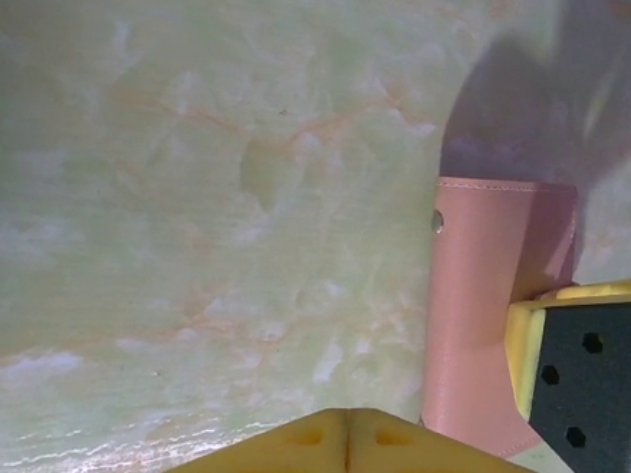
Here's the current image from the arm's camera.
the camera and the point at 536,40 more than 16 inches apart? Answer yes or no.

no

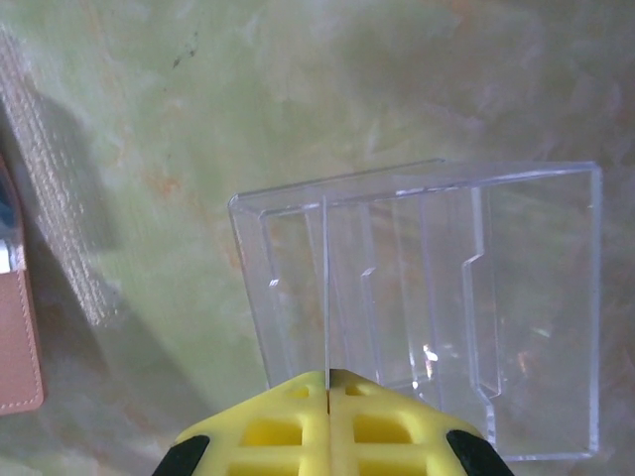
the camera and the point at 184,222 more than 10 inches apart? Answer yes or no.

no

